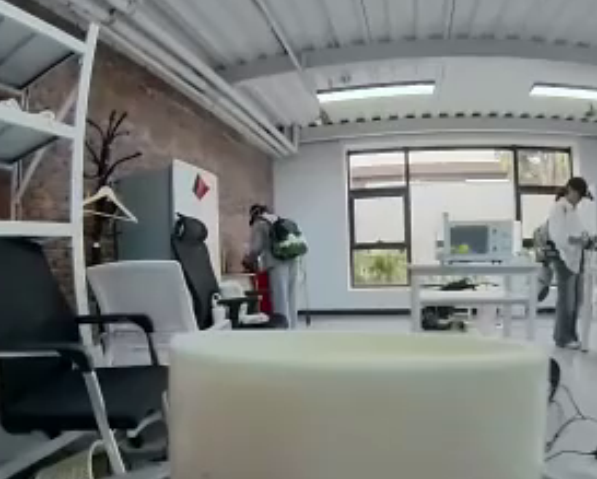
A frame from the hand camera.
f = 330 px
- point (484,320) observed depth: 12.0ft.
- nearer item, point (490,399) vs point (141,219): Point (490,399).
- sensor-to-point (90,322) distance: 4.2ft.
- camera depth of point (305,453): 0.2ft.
